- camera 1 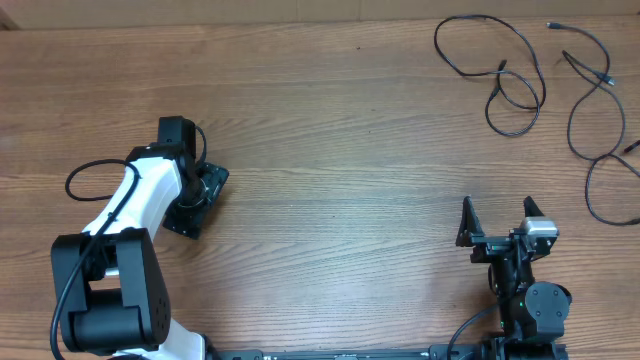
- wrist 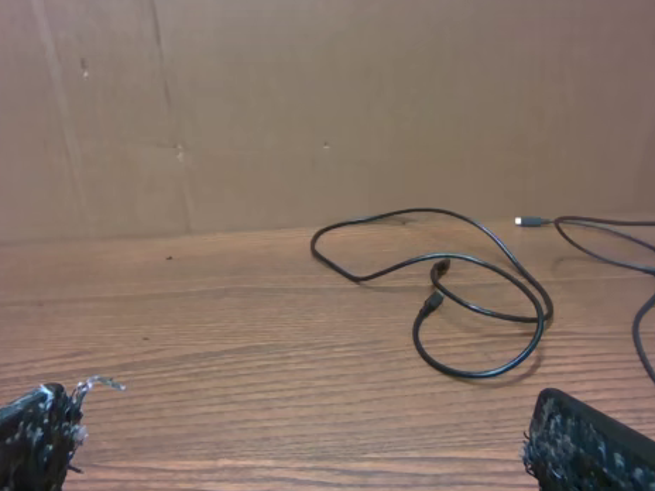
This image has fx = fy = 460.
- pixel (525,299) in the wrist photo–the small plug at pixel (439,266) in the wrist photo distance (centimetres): 9.4
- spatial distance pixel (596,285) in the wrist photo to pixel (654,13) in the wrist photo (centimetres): 33.5
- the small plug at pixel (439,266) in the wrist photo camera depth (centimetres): 50.9
